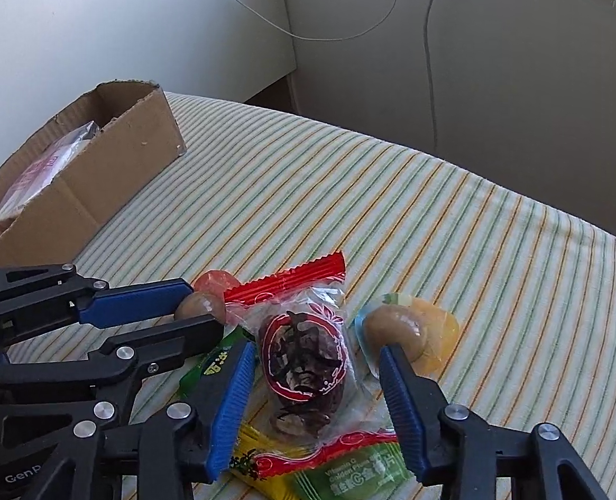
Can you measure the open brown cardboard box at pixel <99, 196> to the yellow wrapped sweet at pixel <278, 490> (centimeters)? 21.3 cm
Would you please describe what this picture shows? Black and blue gripper fingers are positioned around a clear and red packet with dark contents, among other small wrapped items on a cloth-covered surface, with an open cardboard box at the left.
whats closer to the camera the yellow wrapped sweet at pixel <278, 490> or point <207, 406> point <207, 406>
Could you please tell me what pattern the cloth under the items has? The cloth has thin stripes in colours such as orange and green on a pale background.
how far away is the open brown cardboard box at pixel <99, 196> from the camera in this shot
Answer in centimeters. 19.7 cm
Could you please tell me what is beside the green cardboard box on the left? The cardboard box on the left is actually brown rather than green, and the striped cloth is beside it.
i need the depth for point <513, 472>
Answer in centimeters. 5.7 cm
